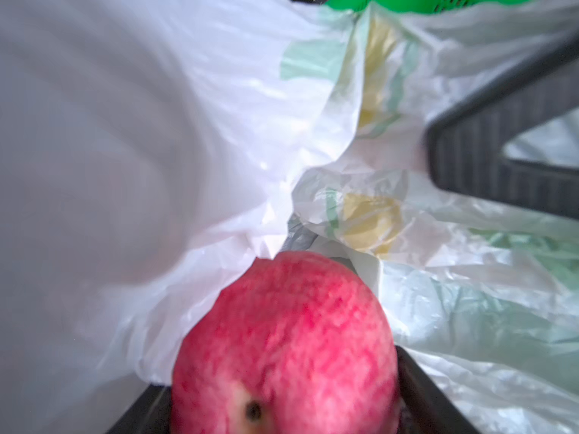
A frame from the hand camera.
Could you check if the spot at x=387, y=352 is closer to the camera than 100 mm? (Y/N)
Y
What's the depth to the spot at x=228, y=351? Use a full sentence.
The camera sees the spot at x=228, y=351 at a depth of 66 mm.
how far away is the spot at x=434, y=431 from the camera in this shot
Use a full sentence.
The camera is separated from the spot at x=434, y=431 by 62 mm.
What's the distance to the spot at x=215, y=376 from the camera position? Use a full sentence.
By my estimate, the spot at x=215, y=376 is 65 mm from the camera.
